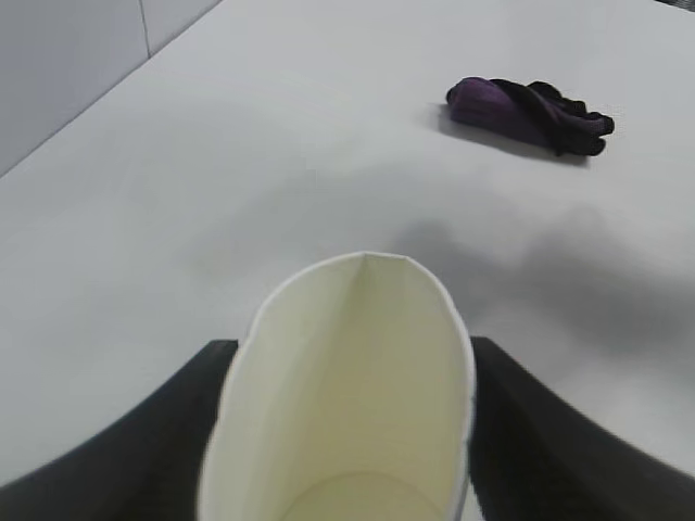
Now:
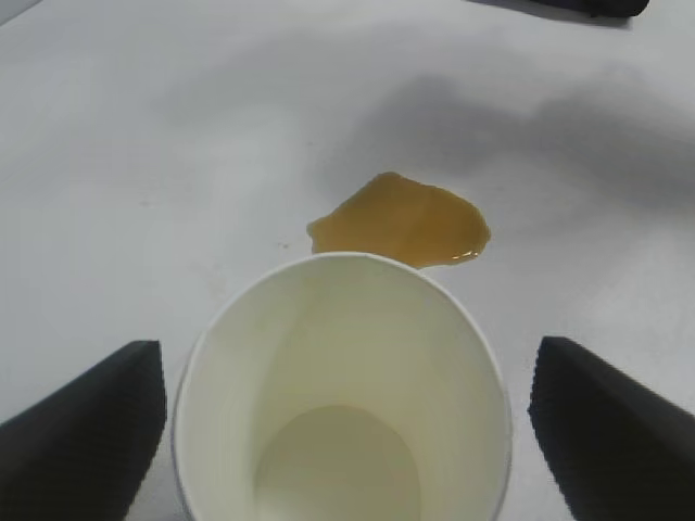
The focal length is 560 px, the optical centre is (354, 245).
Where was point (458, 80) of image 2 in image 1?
[449, 222]
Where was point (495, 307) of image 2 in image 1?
hidden
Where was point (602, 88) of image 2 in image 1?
[571, 230]
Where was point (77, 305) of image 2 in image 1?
hidden
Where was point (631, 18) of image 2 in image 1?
[590, 157]
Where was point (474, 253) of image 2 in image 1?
hidden
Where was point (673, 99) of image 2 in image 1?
[630, 241]
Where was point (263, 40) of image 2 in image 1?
[271, 180]
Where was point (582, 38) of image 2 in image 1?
[551, 177]
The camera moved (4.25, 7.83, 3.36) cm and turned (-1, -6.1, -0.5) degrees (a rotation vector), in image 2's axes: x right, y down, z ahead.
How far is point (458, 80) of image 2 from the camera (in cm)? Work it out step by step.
Match in image 1: (449, 222)
Lens distortion: small
Corrected for the turn = (449, 222) rotated by (1, 6.1, 0.5) degrees = (512, 213)
Disparity in y = 213 - 80 = 133 px
Pixels from centre = 213 - 245 = -32 px
Depth = (focal length * move down - pixels from centre * move ahead) / disparity = (560 * 7.83 - (-32) * 3.36) / 133 = (4384.8 - (-107.52)) / 133 = 4492.32 / 133 = 33.8 cm
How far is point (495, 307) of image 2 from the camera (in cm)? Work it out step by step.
Match in image 1: hidden, so can't triangulate
Depth: about 25.3 cm
